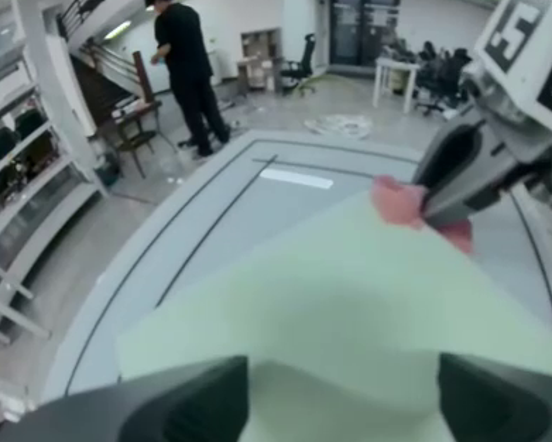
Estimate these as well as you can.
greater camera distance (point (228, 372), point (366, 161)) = Point (366, 161).
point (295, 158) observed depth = 36.6 cm.
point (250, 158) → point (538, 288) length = 47.3 cm.
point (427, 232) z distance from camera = 14.2 cm.
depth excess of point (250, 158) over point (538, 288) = 27.8 cm.
